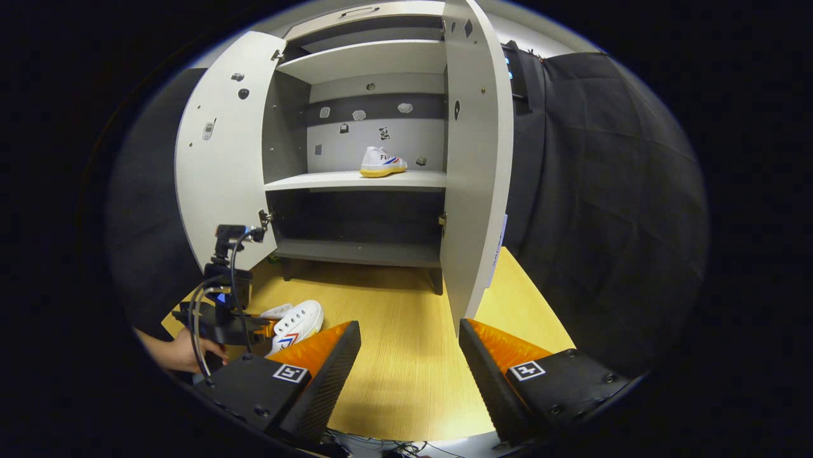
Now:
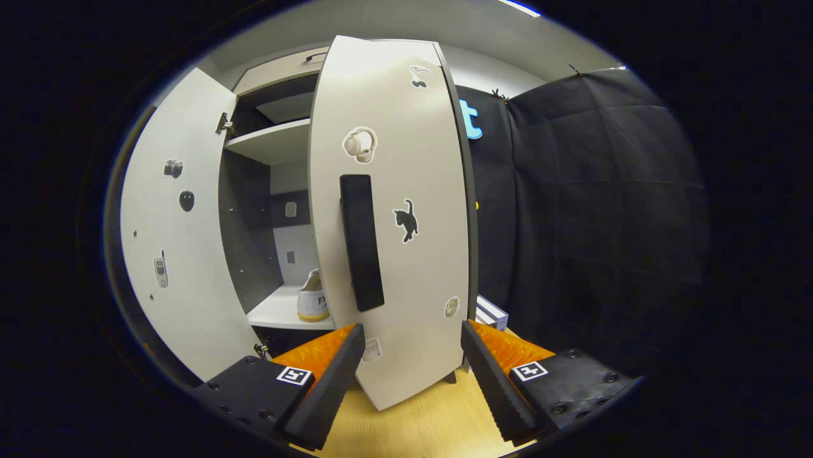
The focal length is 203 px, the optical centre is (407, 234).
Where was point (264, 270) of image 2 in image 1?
[292, 155]
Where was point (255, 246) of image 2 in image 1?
[289, 136]
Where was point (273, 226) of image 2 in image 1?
[307, 125]
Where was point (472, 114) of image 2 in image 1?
[506, 59]
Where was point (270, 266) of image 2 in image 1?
[298, 155]
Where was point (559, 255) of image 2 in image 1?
[579, 199]
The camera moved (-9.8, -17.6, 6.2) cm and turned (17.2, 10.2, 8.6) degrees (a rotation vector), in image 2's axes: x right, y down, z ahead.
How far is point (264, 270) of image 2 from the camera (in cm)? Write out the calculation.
Match in image 1: (292, 155)
Lens distortion: too large to triangulate
Estimated depth ≈ 46.0 cm
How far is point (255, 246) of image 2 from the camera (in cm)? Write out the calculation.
Match in image 1: (289, 136)
Lens distortion: too large to triangulate
Estimated depth ≈ 43.0 cm
